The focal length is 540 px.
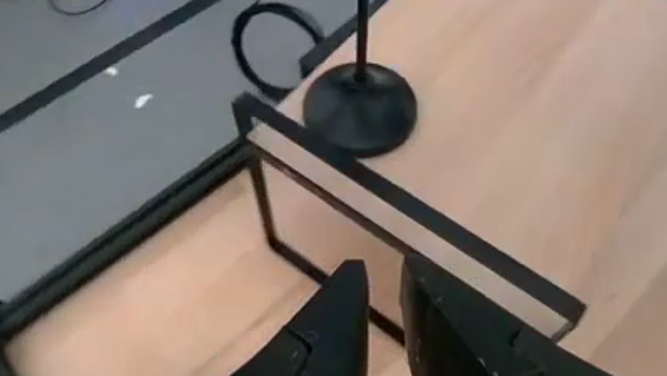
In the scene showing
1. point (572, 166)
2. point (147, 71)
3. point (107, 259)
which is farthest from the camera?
point (147, 71)

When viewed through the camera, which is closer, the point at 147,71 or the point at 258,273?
the point at 258,273

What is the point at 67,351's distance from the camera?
40.5cm

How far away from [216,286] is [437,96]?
22.7cm

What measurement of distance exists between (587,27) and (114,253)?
387 millimetres

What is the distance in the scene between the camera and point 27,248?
1.41m

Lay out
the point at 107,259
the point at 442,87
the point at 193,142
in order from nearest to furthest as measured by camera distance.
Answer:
the point at 442,87, the point at 107,259, the point at 193,142

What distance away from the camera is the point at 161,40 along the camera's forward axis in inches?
69.88

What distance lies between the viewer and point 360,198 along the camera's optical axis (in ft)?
0.97

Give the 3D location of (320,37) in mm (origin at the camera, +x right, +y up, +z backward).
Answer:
(-40, 436, -1566)

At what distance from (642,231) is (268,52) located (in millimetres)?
1404

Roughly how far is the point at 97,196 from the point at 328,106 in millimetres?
1338

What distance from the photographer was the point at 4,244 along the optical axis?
4.652 ft

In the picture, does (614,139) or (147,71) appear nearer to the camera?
(614,139)

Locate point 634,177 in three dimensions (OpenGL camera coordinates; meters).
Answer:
(0.167, 0.006, -0.300)

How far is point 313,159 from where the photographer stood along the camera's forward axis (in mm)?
308

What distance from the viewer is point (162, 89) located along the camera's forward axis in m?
1.67

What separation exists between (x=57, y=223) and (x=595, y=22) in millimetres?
1438

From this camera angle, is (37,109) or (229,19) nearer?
(37,109)

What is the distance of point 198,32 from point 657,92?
1.66 m

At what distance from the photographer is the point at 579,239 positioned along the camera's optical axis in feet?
0.93

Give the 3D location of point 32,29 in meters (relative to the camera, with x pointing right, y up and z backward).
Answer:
(-1.031, 0.543, -1.823)

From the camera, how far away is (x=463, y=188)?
0.30 metres
